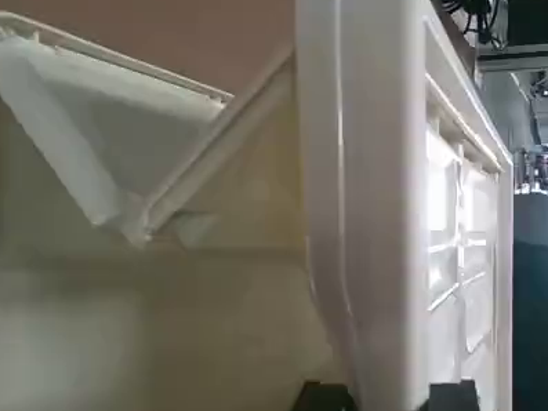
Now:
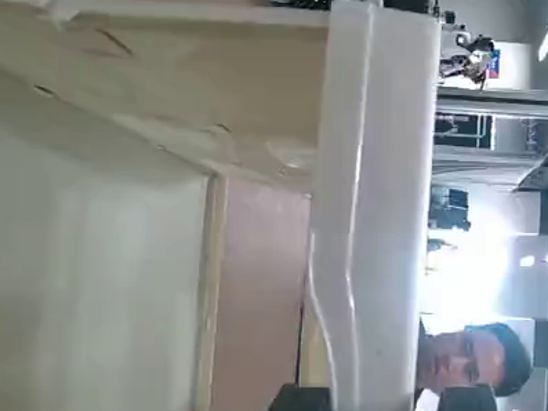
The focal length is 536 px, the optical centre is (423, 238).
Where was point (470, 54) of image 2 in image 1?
out of view
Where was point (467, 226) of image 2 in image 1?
out of view
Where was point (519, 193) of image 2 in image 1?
out of view
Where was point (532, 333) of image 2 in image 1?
out of view
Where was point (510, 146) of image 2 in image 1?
out of view
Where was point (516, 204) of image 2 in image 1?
out of view
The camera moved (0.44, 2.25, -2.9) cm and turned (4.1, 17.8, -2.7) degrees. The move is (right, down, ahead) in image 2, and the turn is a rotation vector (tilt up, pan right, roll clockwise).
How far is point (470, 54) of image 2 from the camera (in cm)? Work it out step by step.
In image 1: out of view, so can't triangulate
Depth: about 547.4 cm
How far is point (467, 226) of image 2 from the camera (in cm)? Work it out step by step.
In image 1: out of view, so can't triangulate
Depth: about 670.8 cm
